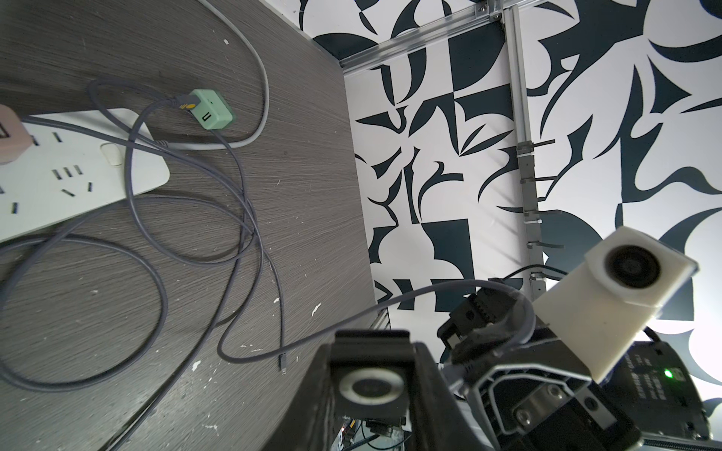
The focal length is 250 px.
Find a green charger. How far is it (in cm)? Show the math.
Pixel: (214, 115)
Opposite edges: (196, 118), (222, 98)
Apparent span = √((222 - 196)² + (118 - 98)²) = 33 px
True span ≈ 4.3 cm
Distance = focal length · true span / apparent span = 250 · 4.3 / 33 = 32.6 cm
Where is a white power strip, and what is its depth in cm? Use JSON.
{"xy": [79, 176], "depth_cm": 20.7}
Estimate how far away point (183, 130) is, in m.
0.32
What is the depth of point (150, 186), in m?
0.25
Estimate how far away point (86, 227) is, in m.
0.23
